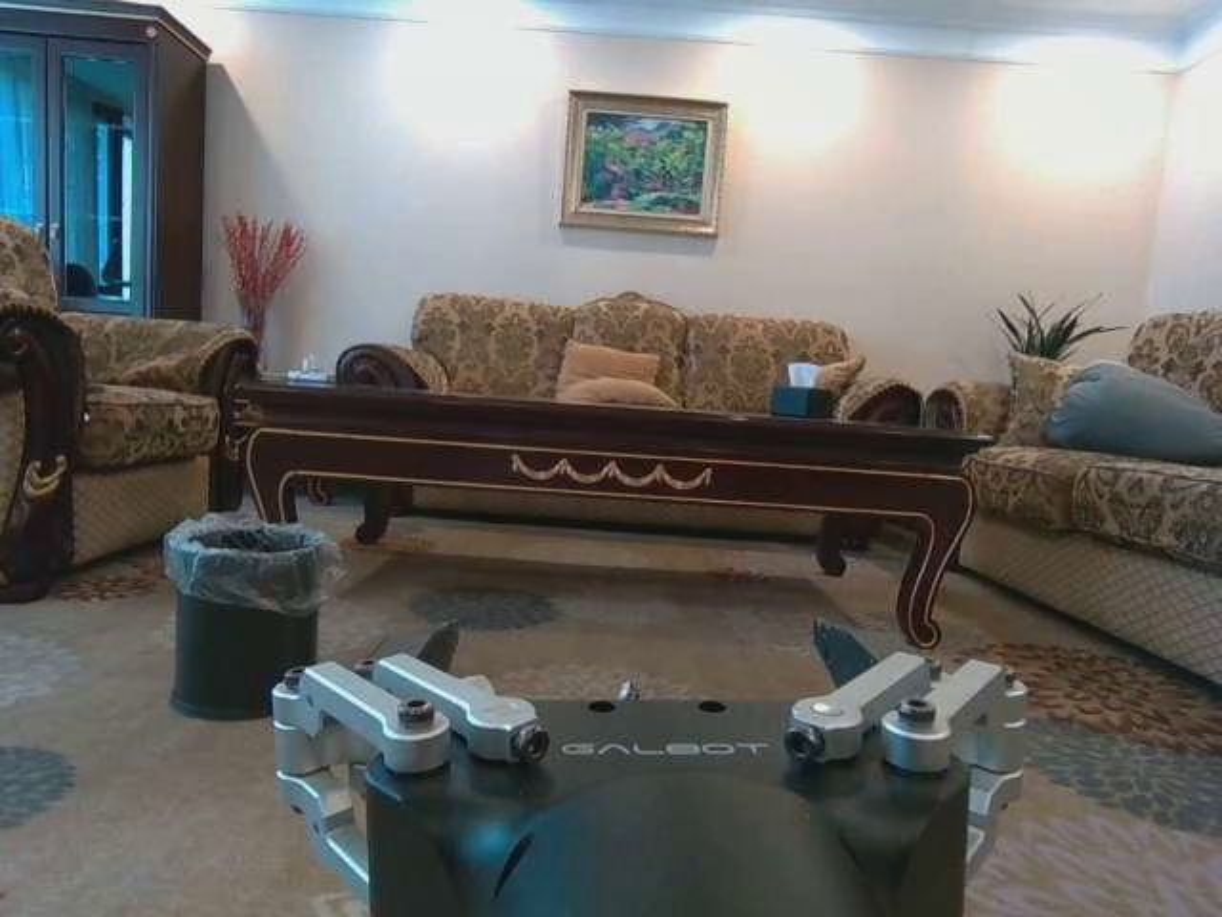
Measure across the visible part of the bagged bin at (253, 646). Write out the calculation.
Physical size ≈ 34.5 cm
Edge pixels: (253, 520), (253, 717)
Size in the image = 717 − 520 = 197 px
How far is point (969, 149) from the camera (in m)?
3.71
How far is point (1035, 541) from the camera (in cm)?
212.0
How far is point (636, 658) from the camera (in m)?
1.55
